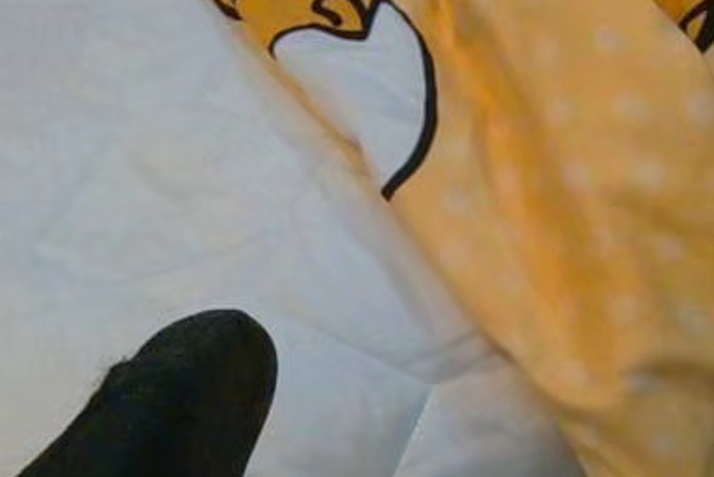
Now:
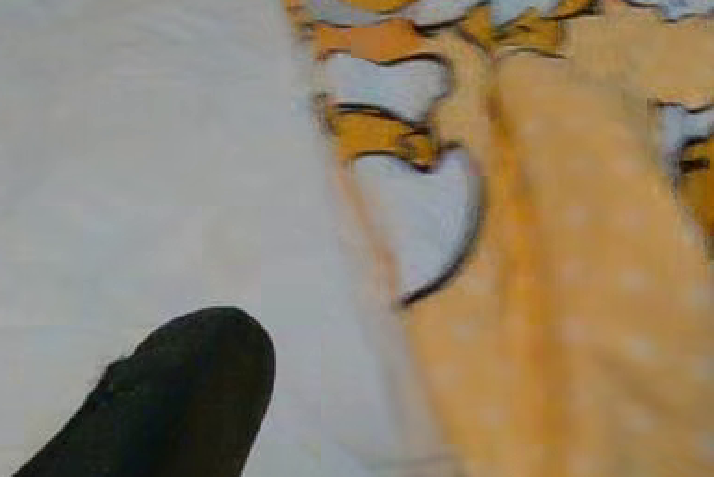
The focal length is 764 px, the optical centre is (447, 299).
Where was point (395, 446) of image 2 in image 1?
[419, 337]
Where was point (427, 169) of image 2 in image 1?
[358, 35]
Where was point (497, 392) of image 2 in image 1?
[513, 257]
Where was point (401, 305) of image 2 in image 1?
[383, 194]
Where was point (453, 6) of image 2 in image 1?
out of view
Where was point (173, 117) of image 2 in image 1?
[43, 43]
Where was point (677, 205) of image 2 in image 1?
[653, 10]
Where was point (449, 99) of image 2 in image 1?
out of view
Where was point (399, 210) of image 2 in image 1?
[345, 89]
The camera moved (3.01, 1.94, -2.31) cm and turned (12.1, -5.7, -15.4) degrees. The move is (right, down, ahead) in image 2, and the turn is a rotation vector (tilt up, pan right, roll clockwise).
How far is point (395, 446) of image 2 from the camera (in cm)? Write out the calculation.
Match in image 1: (419, 337)
Lens distortion: small
Without the rotation = (419, 337) rotated by (-12.1, 5.7, 15.4) degrees = (463, 502)
Shift in x = 463 - 395 = 68 px
Pixels from centre = 463 - 447 = 16 px
Depth = (focal length * move right - pixels from centre * move ahead) / shift = (764 * 3.01 - 16 * (-2.31)) / 68 = (2299.64 - (-36.96)) / 68 = 2336.6 / 68 = 34.4 cm
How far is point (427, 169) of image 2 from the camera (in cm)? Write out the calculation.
Match in image 1: (358, 35)
Lens distortion: small
Without the rotation = (358, 35) rotated by (-12.1, 5.7, 15.4) degrees = (485, 201)
Shift in x = 485 - 427 = 58 px
Pixels from centre = 485 - 447 = 38 px
Depth = (focal length * move right - pixels from centre * move ahead) / shift = (764 * 3.01 - 38 * (-2.31)) / 58 = (2299.64 - (-87.78)) / 58 = 2387.42 / 58 = 41.2 cm
